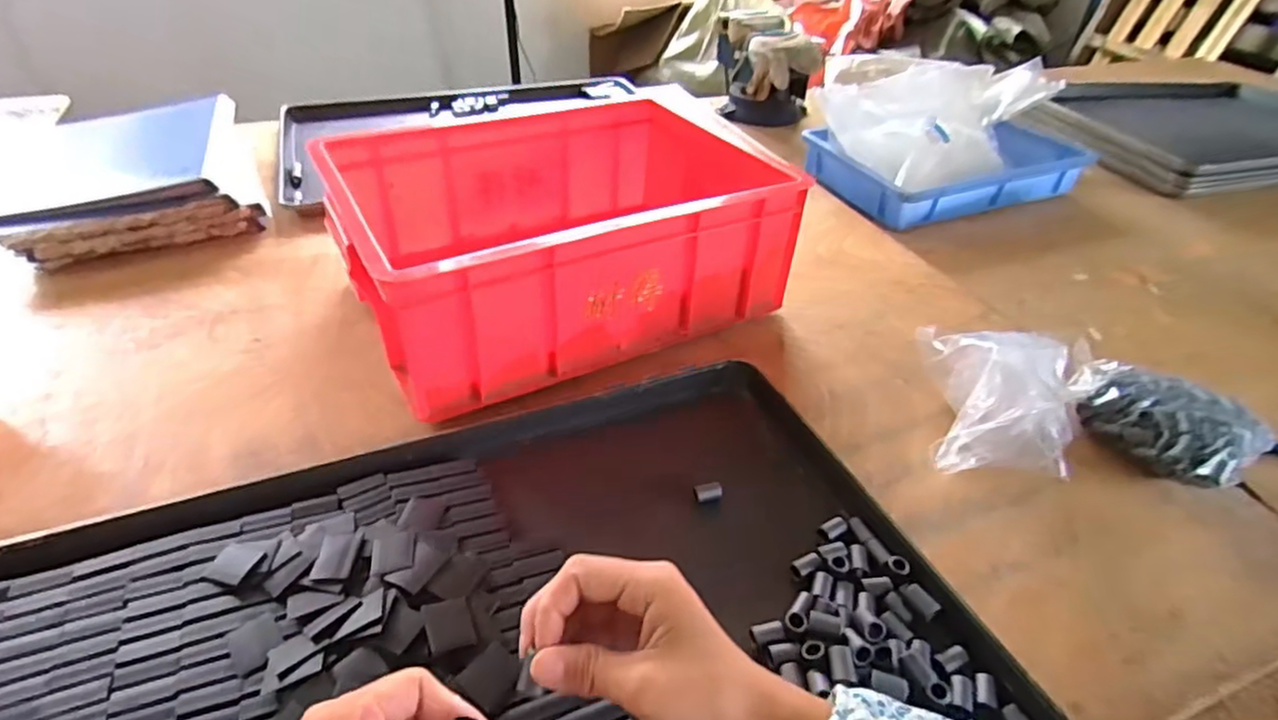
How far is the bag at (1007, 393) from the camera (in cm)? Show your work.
Endpoints: (925, 360), (1070, 360)
Actual size ≈ 12.4 cm
Size in pixels = 1070 - 925 = 145 px
Focal length ≈ 670 px
Distance = focal length × actual size / size in pixels = 670 × 12.4 / 145 = 57.3 cm
